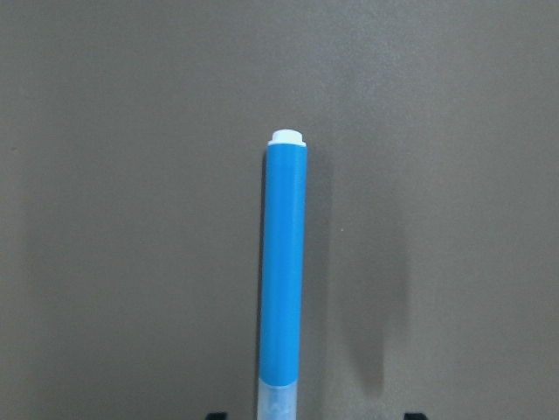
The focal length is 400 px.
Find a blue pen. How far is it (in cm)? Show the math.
Pixel: (286, 155)
Endpoints: (262, 274), (301, 275)
Size in pixels = sqrt((301 - 262)**2 + (275 - 274)**2) = 39 px
True size ~ 1.5 cm
Depth = focal length * true size / size in pixels = 400 * 1.5 / 39 = 15.4 cm
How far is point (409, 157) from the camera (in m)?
0.170
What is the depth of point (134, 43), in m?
0.166
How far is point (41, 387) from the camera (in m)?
0.164
